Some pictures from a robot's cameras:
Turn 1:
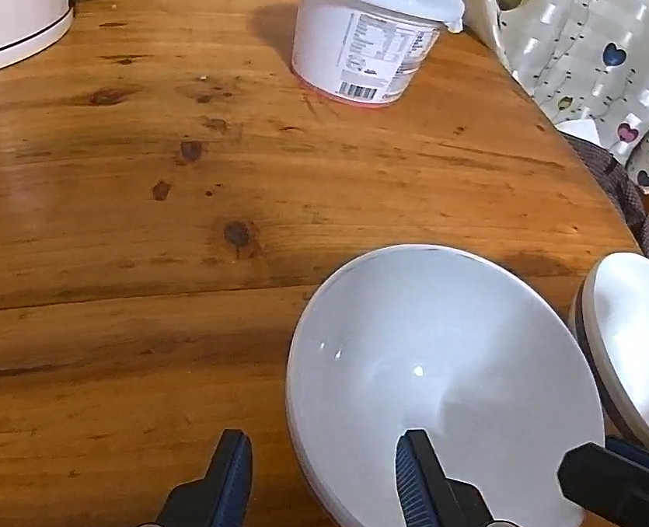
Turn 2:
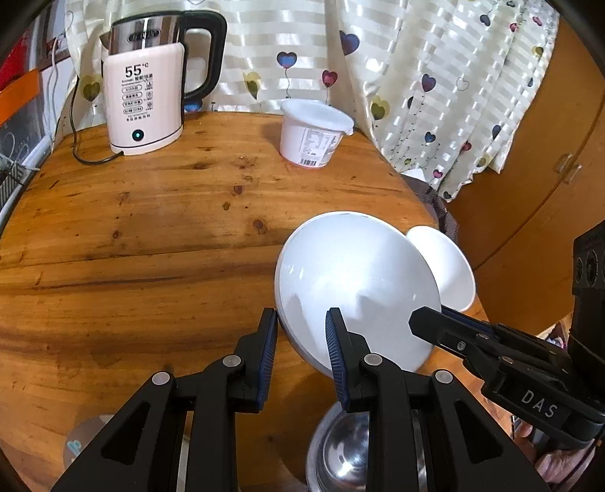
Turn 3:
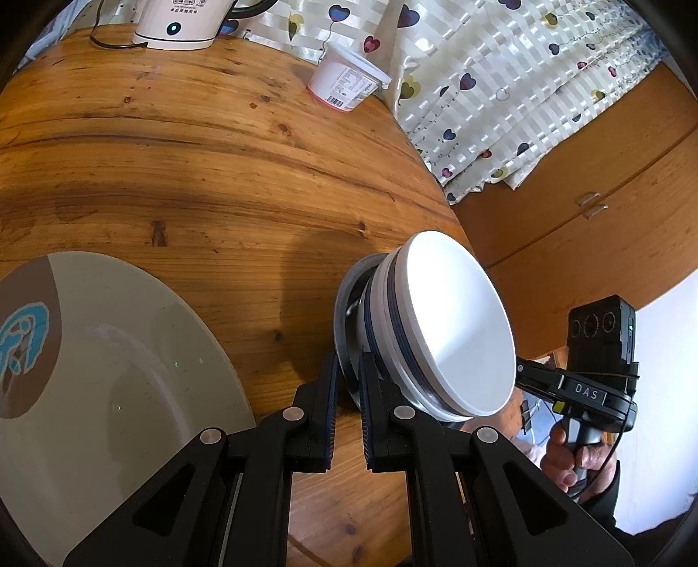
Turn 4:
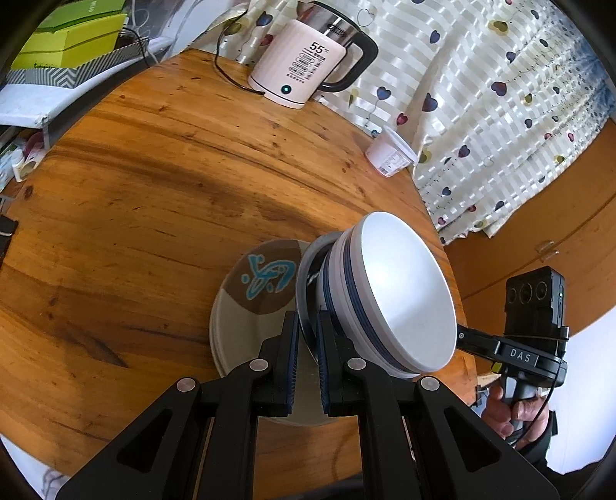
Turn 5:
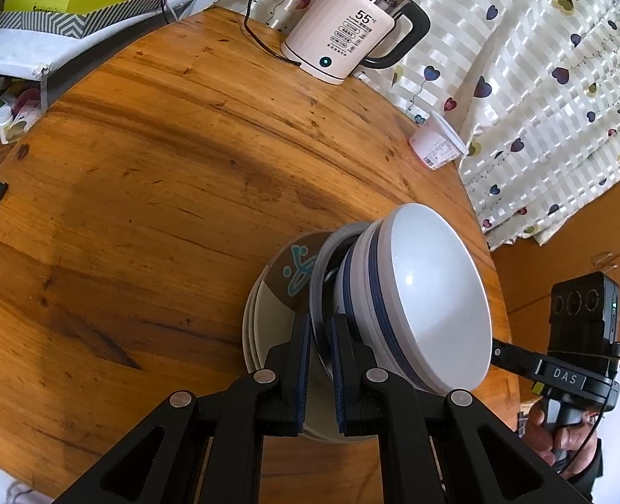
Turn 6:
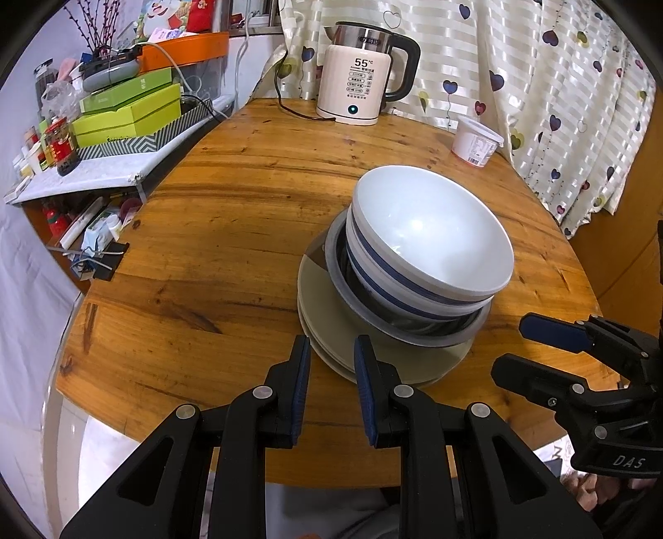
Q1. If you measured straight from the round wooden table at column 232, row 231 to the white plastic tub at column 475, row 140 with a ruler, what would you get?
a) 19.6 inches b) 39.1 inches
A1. a) 19.6 inches

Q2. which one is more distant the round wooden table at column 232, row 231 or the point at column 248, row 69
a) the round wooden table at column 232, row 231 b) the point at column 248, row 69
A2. b) the point at column 248, row 69

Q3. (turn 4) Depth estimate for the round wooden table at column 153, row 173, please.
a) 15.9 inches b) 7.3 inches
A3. b) 7.3 inches

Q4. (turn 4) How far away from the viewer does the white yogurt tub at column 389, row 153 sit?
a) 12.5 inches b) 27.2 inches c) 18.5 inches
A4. c) 18.5 inches

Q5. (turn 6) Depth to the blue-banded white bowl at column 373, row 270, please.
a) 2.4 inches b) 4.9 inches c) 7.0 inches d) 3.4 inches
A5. b) 4.9 inches

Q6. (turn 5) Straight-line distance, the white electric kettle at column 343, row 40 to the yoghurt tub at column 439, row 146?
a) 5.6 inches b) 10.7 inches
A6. b) 10.7 inches

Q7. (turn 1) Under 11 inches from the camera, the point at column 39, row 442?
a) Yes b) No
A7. a) Yes

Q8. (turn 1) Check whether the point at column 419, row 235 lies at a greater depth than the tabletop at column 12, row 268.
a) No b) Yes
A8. b) Yes

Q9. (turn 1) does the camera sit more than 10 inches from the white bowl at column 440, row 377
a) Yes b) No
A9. b) No

